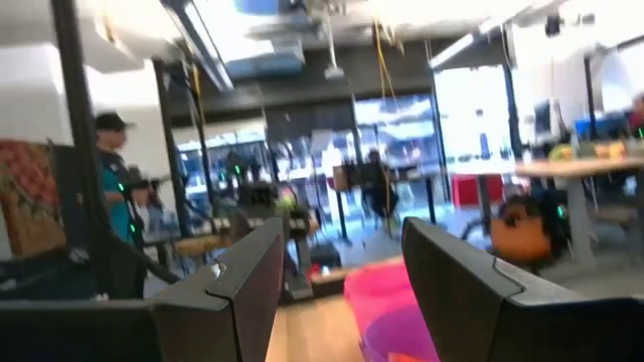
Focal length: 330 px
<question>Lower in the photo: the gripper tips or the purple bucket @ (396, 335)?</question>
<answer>the purple bucket @ (396, 335)</answer>
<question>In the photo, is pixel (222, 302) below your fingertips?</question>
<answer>yes</answer>
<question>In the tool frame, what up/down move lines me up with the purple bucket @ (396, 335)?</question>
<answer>down by 28.7 centimeters</answer>
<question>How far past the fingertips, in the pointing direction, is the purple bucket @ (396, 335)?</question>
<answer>23.5 centimeters</answer>
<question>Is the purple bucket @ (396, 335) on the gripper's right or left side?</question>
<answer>right</answer>
